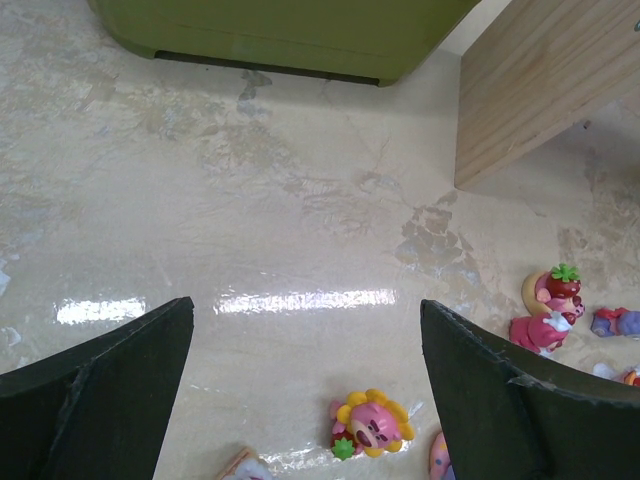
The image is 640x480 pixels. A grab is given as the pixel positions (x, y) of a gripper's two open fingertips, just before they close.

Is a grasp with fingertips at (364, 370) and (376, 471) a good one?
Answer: Yes

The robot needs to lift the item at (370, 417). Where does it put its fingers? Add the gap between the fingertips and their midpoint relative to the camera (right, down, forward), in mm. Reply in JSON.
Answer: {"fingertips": [[358, 379], [371, 463]], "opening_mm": 63, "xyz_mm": [31, 142, 311]}

